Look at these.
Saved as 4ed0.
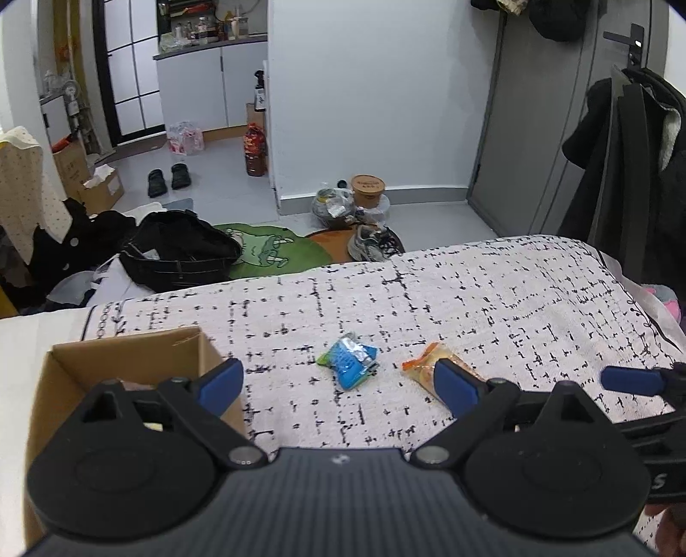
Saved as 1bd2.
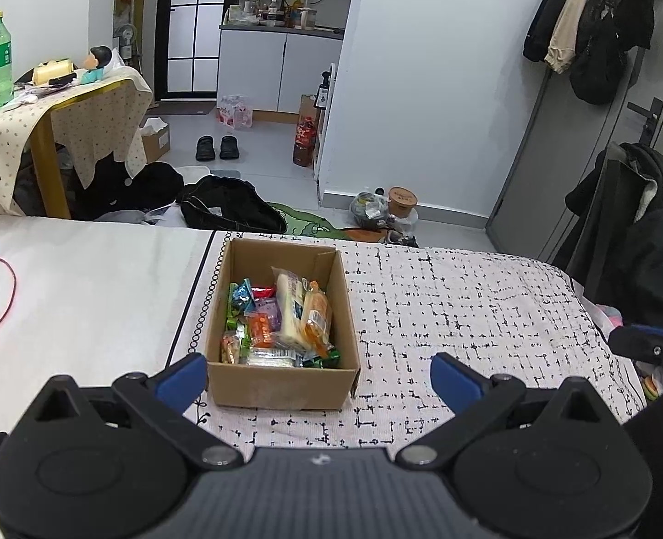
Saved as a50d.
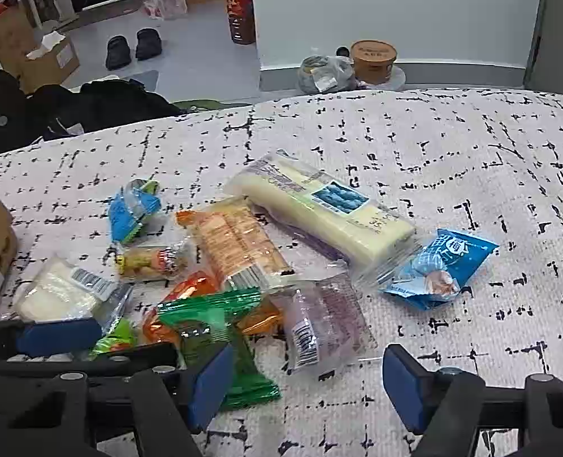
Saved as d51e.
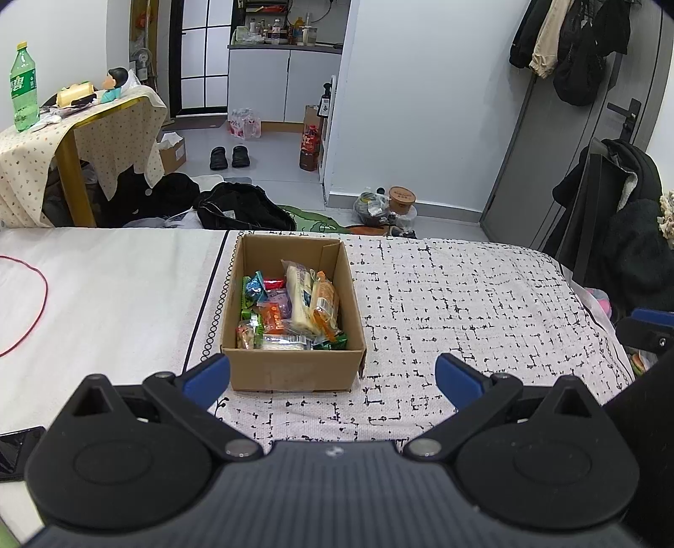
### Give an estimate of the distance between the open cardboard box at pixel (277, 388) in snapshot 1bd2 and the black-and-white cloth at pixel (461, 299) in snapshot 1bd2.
I get 0.380 m.

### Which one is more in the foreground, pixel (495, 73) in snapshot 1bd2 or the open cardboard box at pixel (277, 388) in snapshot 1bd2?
Going with the open cardboard box at pixel (277, 388) in snapshot 1bd2.

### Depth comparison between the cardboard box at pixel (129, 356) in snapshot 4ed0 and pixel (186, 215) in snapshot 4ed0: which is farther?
Looks like pixel (186, 215) in snapshot 4ed0.

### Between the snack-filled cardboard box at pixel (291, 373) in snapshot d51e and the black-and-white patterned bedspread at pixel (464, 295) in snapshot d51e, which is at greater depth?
Probably the black-and-white patterned bedspread.

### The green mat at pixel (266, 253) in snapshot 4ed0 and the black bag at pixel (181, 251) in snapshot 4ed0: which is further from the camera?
I think the green mat.

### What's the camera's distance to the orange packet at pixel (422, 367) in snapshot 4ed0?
Depth: 0.276 m.

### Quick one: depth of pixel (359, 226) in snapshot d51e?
Close to 1.484 m.

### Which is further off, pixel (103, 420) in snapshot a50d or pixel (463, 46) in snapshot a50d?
The farther one is pixel (463, 46) in snapshot a50d.

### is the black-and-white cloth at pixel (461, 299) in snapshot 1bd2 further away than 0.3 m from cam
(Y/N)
Y

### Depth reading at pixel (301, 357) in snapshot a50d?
0.189 m.

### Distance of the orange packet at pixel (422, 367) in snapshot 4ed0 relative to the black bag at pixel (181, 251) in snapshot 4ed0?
I get 0.839 m.

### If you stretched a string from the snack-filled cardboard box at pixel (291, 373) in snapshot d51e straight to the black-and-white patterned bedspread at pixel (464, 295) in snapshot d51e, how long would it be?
The distance is about 0.364 m.

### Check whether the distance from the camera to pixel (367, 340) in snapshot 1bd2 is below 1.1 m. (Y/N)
Y

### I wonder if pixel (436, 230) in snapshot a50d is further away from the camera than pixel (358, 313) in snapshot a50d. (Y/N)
Y

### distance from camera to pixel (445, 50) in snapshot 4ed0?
Close to 0.967 m.

